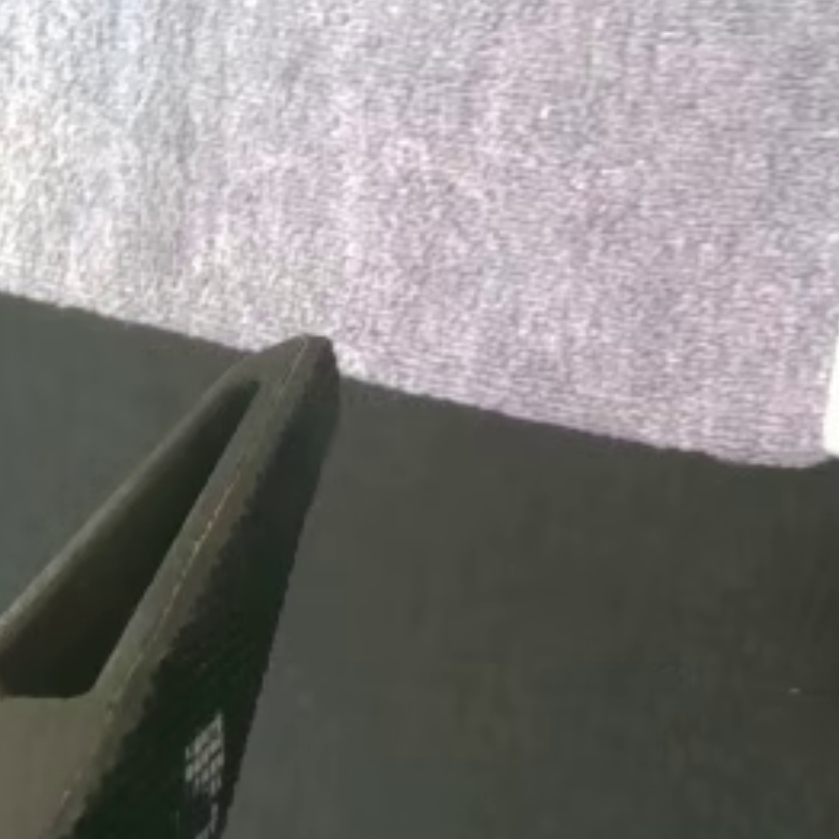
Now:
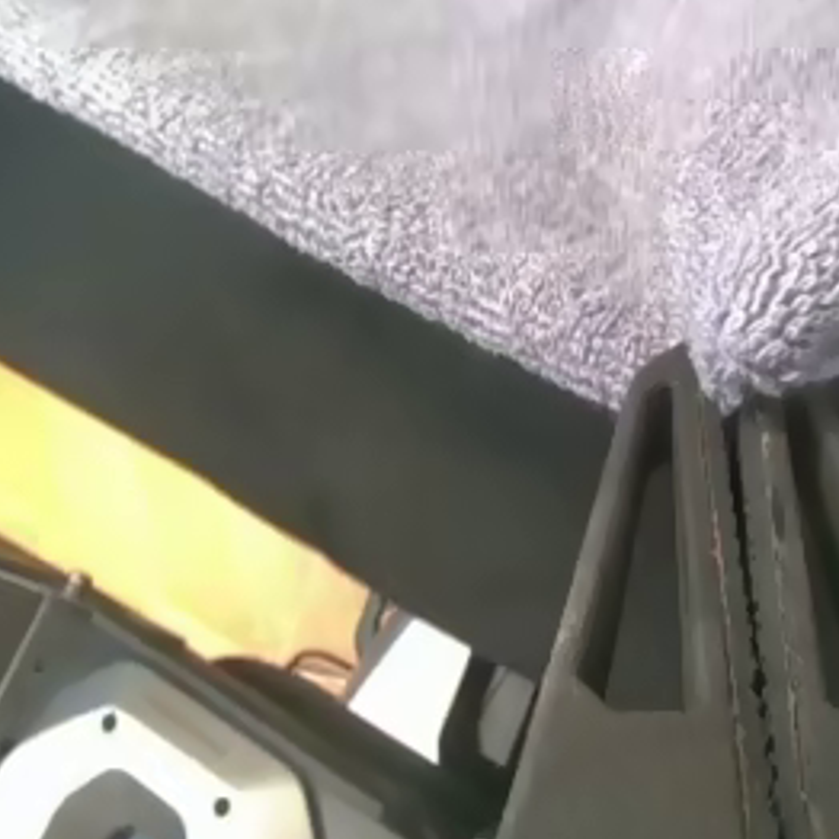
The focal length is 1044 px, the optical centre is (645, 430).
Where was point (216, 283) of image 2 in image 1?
out of view
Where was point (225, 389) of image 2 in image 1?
out of view
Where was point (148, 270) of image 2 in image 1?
out of view
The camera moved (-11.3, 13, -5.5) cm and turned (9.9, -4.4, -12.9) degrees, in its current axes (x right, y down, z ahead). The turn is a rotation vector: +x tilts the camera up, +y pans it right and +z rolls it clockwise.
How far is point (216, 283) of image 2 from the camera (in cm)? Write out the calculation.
Match in image 1: out of view, so can't triangulate
Depth by eye ~ 39.0 cm
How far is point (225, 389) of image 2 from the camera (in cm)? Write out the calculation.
Match in image 1: out of view, so can't triangulate
Depth by eye ~ 38.3 cm
